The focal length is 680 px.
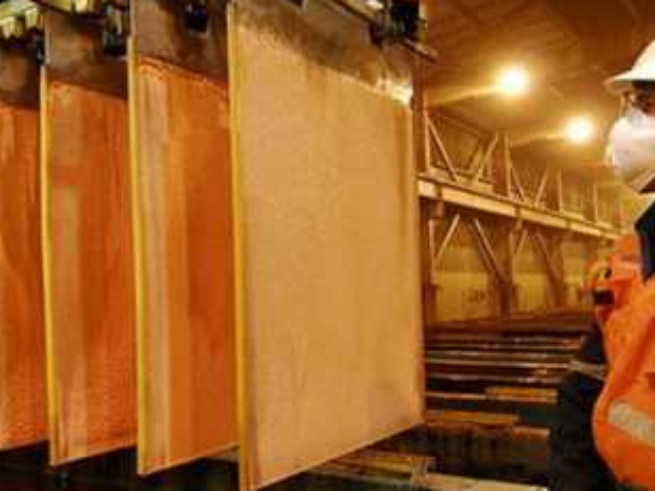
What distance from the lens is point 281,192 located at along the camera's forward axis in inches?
67.3

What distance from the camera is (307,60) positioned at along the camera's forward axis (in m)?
1.87

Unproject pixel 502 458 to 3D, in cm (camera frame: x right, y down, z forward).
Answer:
(72, 89, 298)

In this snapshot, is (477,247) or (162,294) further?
(477,247)

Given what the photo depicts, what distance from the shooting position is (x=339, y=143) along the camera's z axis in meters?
1.99

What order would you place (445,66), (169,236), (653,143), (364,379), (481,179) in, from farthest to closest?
(481,179), (445,66), (364,379), (169,236), (653,143)

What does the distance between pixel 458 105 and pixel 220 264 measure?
9733 millimetres

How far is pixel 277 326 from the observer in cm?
166

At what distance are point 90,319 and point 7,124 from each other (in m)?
0.74

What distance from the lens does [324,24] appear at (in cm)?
198

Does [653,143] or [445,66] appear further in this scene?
[445,66]

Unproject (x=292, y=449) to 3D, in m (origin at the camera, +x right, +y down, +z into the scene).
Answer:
(-0.09, 0.51, 1.71)

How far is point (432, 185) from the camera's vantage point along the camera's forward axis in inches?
376

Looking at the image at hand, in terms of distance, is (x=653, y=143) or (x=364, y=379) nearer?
(x=653, y=143)

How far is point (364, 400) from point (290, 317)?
1.62 feet

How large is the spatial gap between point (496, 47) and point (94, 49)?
759cm

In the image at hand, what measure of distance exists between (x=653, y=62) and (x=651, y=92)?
0.19 feet

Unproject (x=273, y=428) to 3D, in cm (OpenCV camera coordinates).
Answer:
(-14, 44, 163)

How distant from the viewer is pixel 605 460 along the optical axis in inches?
57.2

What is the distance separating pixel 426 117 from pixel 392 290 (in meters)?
8.06

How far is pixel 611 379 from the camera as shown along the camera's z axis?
4.52 feet

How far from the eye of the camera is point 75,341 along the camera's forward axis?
191 cm

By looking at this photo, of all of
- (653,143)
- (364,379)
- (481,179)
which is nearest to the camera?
(653,143)
